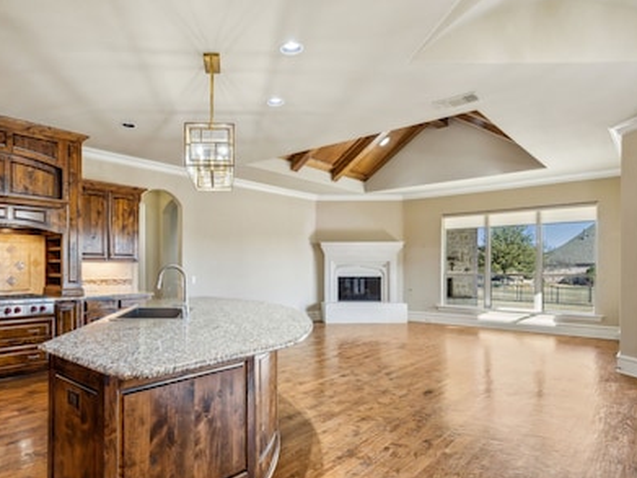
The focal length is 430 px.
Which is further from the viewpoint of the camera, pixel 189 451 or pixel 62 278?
pixel 62 278

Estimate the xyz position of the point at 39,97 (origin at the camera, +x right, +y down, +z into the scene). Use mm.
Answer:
(-2633, -1342, 3725)

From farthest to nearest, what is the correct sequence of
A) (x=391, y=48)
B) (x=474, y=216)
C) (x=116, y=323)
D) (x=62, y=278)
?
(x=474, y=216), (x=62, y=278), (x=391, y=48), (x=116, y=323)

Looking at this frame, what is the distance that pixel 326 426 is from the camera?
129 inches

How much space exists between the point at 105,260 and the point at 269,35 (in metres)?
3.77

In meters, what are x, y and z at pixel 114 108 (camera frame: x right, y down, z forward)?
(-2.08, -1.32, 4.14)

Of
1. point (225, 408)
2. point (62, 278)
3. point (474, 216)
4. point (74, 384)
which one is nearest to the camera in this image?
point (74, 384)

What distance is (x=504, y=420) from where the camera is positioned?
12.1 ft

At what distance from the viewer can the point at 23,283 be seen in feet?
15.0

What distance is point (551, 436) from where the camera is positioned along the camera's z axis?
134 inches

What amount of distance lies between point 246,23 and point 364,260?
7.09 metres

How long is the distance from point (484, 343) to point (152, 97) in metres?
6.19

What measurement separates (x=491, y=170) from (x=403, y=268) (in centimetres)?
278

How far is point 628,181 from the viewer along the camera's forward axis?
18.7 feet

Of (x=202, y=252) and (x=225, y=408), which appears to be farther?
(x=202, y=252)

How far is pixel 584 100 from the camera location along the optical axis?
16.3ft

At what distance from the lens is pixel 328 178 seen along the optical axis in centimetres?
861

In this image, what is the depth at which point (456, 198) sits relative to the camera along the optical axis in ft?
31.8

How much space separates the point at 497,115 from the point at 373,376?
320cm

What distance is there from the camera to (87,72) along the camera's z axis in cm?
337

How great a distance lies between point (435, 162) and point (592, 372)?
4679 mm

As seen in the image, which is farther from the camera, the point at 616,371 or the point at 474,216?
the point at 474,216

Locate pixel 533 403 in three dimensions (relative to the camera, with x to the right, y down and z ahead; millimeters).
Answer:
(1896, 1516, 4201)
